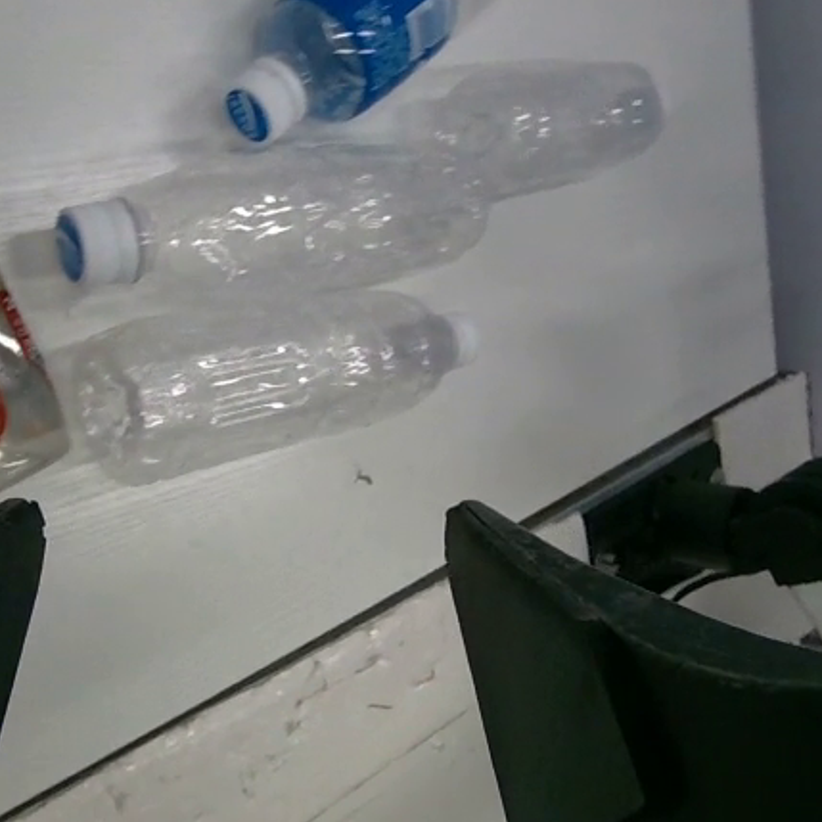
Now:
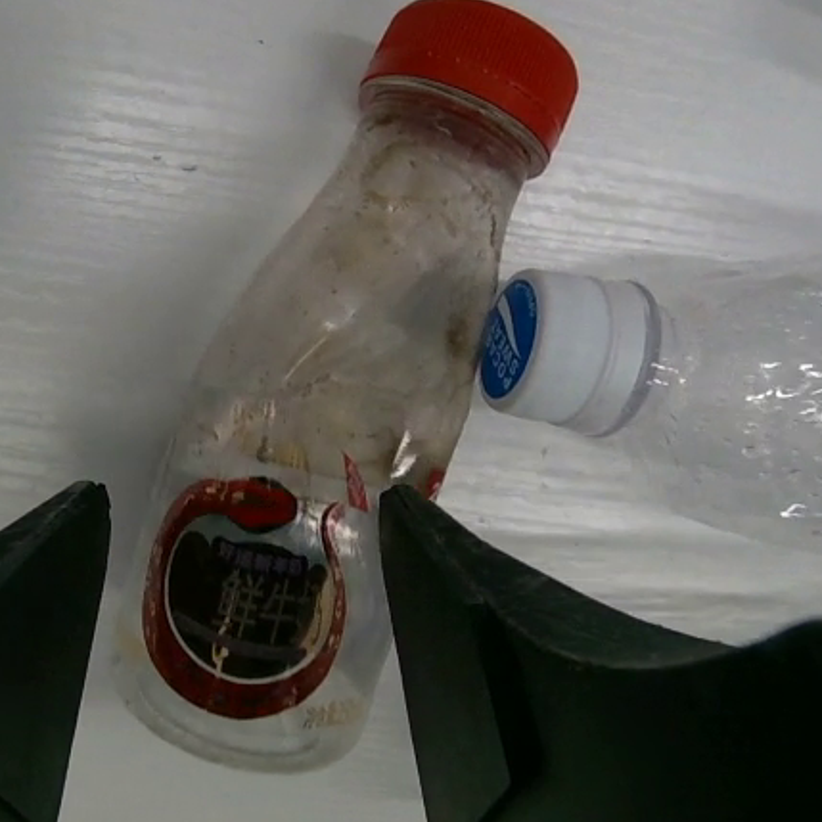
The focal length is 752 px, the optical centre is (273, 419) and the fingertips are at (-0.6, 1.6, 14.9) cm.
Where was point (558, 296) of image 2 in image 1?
[83, 218]
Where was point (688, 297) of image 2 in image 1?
[149, 196]
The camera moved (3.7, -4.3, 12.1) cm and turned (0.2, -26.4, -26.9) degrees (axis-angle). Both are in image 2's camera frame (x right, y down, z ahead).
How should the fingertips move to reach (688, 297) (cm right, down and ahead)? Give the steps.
In image 1: (149, 196)
Lens distortion: too large to triangulate
Estimated depth ≈ 17.8 cm
Right of the camera = (x - centre x) · depth / focal length = (688 - 273) · 17.8 / 752 = 9.8 cm
Down from the camera = (y - centre y) · depth / focal length = (297 - 419) · 17.8 / 752 = -2.9 cm
From the fingertips = (right, down, depth) - fingertips = (9.8, -2.9, 17.8) - (-0.6, 1.6, 14.9) = (10.4, -4.5, 2.9) cm
Between the fingers? no
